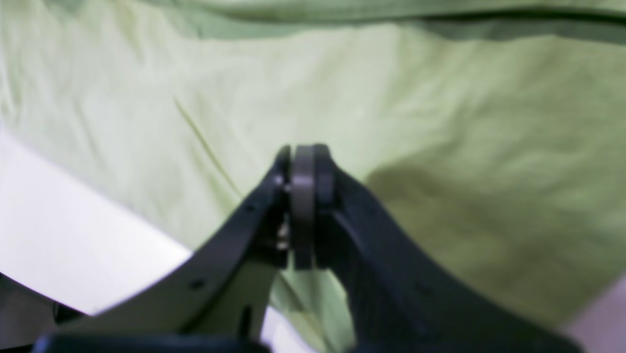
Q: What depth does the camera see the spot at (210, 83) at?
A: approximately 19.9 centimetres
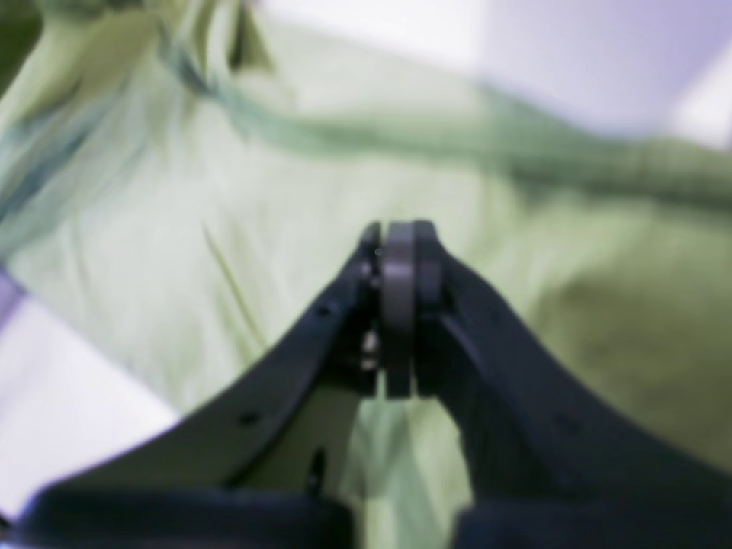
Q: What depth does the camera see the spot at (662, 245) at?
A: approximately 15.2 centimetres
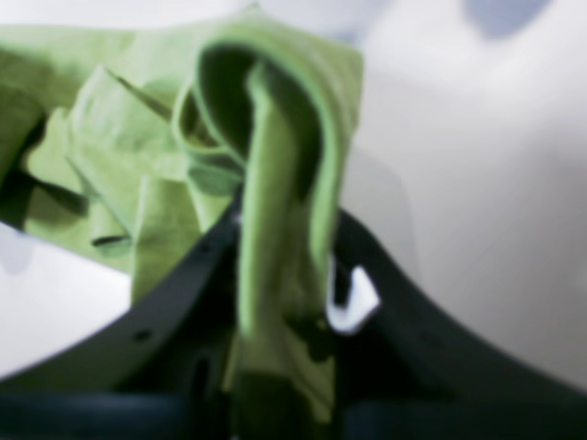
Q: What depth does the camera see the spot at (578, 372) at?
A: approximately 13.0 centimetres
